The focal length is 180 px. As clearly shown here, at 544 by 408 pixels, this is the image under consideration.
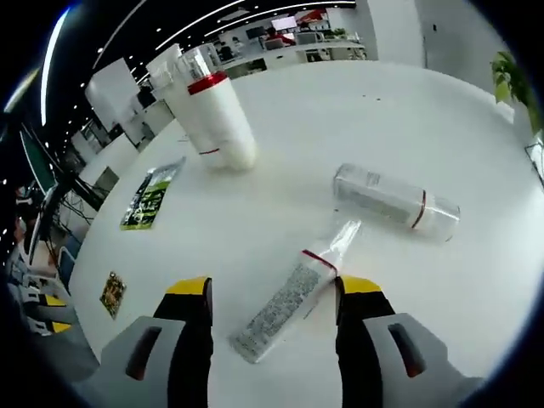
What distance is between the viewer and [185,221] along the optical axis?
0.22 m

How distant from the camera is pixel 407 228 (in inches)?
5.36

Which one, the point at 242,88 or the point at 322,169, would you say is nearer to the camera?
the point at 322,169

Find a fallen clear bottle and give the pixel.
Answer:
[289, 301]

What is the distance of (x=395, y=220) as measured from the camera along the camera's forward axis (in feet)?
0.47

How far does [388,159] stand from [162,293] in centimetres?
32.4

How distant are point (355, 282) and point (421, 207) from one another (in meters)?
0.09

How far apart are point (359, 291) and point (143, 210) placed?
1.155 feet

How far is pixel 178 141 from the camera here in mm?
428

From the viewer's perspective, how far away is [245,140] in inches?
8.52

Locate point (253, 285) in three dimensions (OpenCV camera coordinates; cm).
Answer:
(-1.7, 7.6, 14.8)

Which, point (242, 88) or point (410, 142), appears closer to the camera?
point (410, 142)

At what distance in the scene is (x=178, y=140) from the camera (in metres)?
0.43

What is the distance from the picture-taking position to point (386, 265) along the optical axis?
4.91 inches

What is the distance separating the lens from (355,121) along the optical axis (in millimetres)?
259

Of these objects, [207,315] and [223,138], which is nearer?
[207,315]

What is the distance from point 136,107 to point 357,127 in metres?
4.23

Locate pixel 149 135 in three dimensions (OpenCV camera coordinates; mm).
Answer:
(-2802, -1467, 3162)
